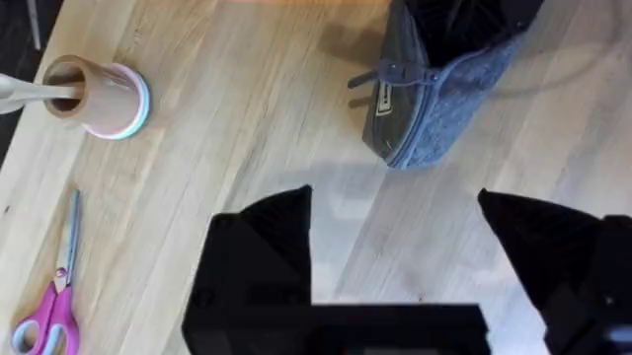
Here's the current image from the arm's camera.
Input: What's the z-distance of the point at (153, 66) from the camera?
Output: approximately 0.387 m
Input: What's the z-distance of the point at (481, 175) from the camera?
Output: approximately 0.327 m
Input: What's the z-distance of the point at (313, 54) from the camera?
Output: approximately 0.356 m
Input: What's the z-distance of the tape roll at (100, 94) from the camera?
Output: approximately 0.324 m
